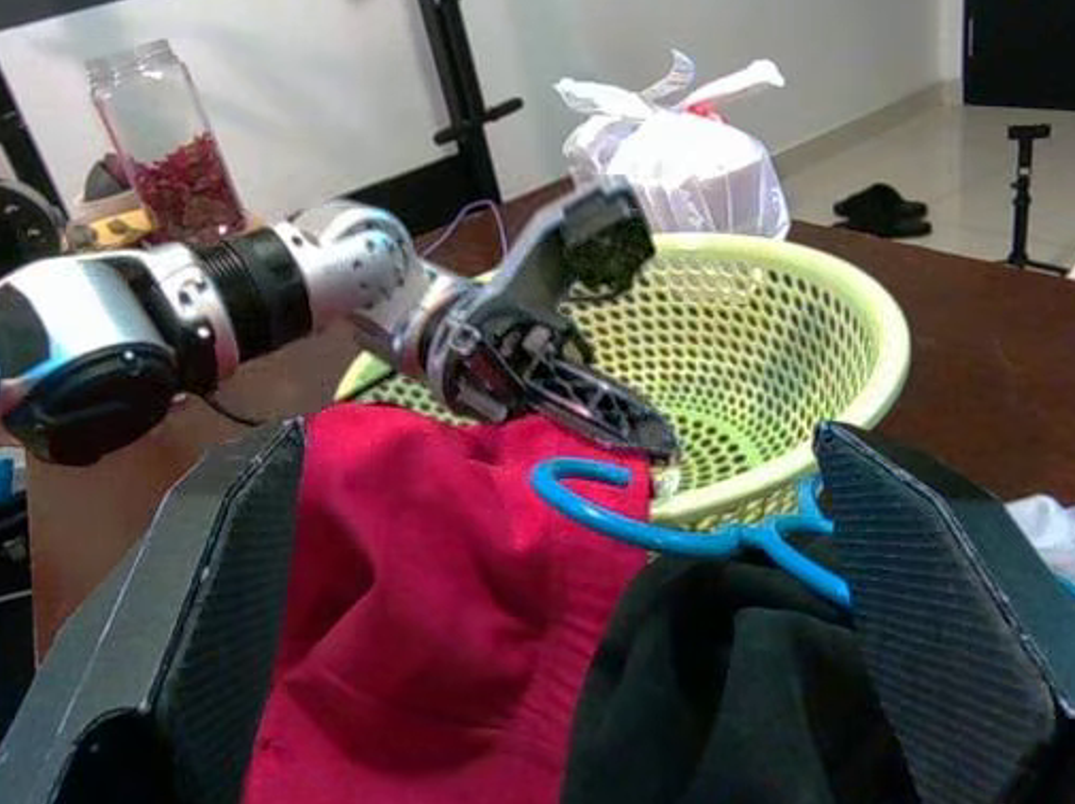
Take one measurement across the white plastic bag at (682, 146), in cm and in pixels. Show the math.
Actual span ≈ 17.1 cm
Opposite edges: (565, 152), (761, 143)
Span in the image = √((761 − 565)² + (152 − 143)²) = 196 px
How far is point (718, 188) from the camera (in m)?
0.676
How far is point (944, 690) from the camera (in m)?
0.078
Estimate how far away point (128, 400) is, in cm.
32.4
